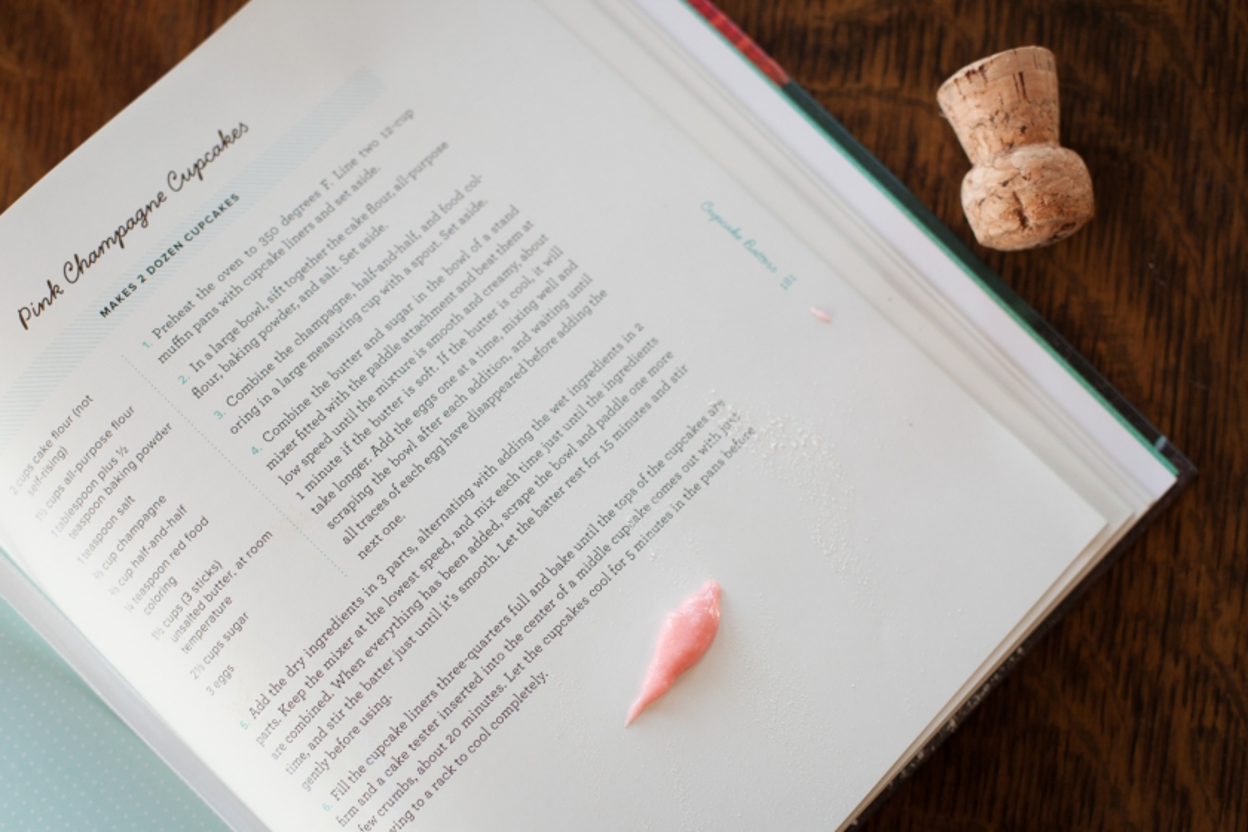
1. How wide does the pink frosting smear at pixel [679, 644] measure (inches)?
0.4 inches
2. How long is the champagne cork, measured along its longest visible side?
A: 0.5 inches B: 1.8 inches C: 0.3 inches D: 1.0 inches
B
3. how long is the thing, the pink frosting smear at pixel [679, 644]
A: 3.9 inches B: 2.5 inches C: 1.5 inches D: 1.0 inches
C
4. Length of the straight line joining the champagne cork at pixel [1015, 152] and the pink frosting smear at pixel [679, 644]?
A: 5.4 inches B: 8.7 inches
A
